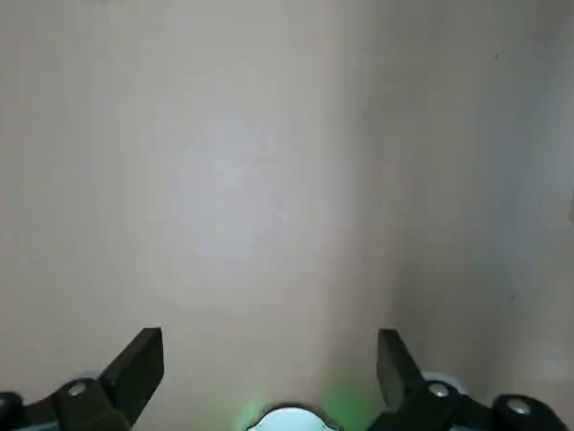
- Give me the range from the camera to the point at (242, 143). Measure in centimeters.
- ~56.5 centimeters
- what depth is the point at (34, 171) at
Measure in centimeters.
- ~59.0 centimeters
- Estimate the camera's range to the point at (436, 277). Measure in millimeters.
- ~623 millimeters
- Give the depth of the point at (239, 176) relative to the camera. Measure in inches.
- ~22.9 inches
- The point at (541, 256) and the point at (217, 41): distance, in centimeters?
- ~62.3 centimeters
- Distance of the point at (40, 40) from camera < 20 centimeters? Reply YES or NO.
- NO
